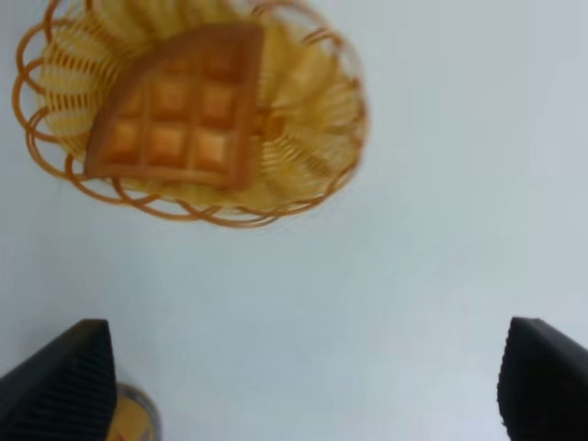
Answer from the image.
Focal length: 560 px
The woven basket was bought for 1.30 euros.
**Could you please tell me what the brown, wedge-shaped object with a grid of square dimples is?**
It looks like a piece of waffle.

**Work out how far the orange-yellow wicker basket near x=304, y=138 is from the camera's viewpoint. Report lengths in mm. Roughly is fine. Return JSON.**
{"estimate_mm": 315}

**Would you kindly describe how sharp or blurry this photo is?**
The photo is somewhat soft and blurry overall.

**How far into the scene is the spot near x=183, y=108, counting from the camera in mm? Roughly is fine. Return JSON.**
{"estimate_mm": 272}

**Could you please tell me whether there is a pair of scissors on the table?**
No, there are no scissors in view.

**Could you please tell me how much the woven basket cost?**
1.30 euros

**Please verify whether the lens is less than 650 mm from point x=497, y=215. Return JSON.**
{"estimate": true}

